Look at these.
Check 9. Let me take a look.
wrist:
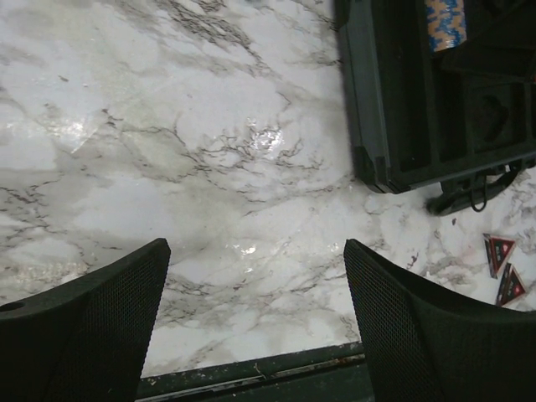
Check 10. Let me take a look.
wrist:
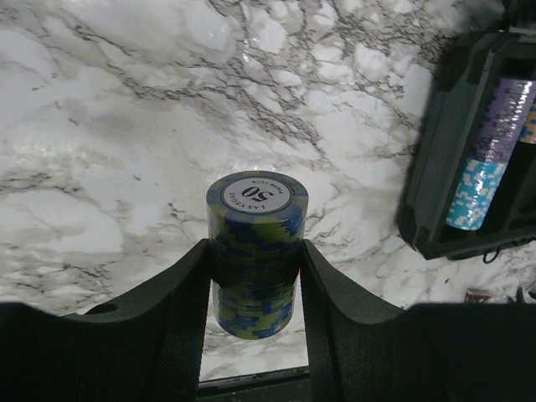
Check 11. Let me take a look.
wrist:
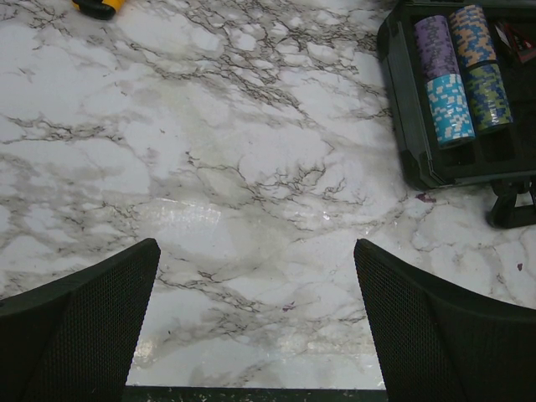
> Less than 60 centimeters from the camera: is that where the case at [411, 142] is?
yes
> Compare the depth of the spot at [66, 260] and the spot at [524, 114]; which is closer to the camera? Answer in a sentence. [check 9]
That would be the spot at [66, 260].
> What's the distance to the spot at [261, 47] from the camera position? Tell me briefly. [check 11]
Estimated at 37.0 centimeters.
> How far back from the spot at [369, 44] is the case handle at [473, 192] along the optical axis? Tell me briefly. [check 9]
Estimated 11.0 centimeters.
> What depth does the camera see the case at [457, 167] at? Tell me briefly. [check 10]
Depth: 29.0 centimeters.
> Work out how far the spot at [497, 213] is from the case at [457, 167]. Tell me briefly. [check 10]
~11.7 centimeters
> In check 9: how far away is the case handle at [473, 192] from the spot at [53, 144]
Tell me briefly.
Around 43.2 centimeters.
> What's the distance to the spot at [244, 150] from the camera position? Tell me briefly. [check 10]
26.3 centimeters or so.
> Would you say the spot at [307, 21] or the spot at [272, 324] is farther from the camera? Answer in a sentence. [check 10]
The spot at [307, 21] is farther.
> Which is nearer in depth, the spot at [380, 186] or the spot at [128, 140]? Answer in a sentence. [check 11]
The spot at [128, 140] is nearer.
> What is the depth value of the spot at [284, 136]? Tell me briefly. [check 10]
About 27.1 centimeters from the camera.
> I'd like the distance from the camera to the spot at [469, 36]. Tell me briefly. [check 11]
Close to 35.3 centimeters.
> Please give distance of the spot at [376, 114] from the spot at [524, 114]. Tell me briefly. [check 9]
21.6 centimeters
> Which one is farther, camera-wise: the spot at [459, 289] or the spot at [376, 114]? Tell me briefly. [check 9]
Looks like the spot at [459, 289].
